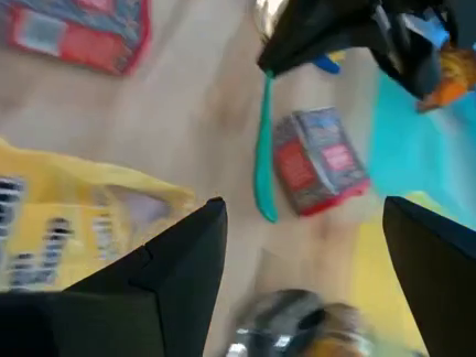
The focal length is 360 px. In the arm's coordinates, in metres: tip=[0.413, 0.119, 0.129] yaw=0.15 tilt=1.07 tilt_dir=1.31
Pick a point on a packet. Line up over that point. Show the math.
Packet: pixel (40, 219)
Spot straight below the gripper: (150, 296)
Offset right in the image ≈ -0.066 m
Offset up in the image ≈ 0.016 m
Image right, in the arm's axes = (cos(yaw), sin(yaw)) = (cos(0.15), sin(0.15)) = (0.989, 0.149)
Image up, in the arm's axes = (-sin(yaw), cos(yaw)) = (-0.149, 0.989)
Move = offset right × image right + offset up × image up = -0.066 × (0.989, 0.149) + 0.016 × (-0.149, 0.989) = (-0.068, 0.006) m
Goal = tip + move = (0.413, 0.119) + (-0.068, 0.006) = (0.345, 0.125) m
Distance to move = √((-0.068)² + 0.006²) = 0.068 m
Lined up already (within 0.02 m)? 0.068 ≥ 0.02, so no
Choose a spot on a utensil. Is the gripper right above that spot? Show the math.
Utensil: pixel (263, 149)
Spot straight below the gripper: (150, 296)
Offset right in the image ≈ 0.073 m
Offset up in the image ≈ 0.131 m
Image right, in the arm's axes = (cos(yaw), sin(yaw)) = (cos(0.15), sin(0.15)) = (0.989, 0.149)
Image up, in the arm's axes = (-sin(yaw), cos(yaw)) = (-0.149, 0.989)
Move = offset right × image right + offset up × image up = 0.073 × (0.989, 0.149) + 0.131 × (-0.149, 0.989) = (0.053, 0.140) m
Goal = tip + move = (0.413, 0.119) + (0.053, 0.140) = (0.466, 0.259) m
Distance to move = √(0.053² + 0.140²) = 0.150 m
Lined up (within 0.02 m)? 0.150 ≥ 0.02, so no
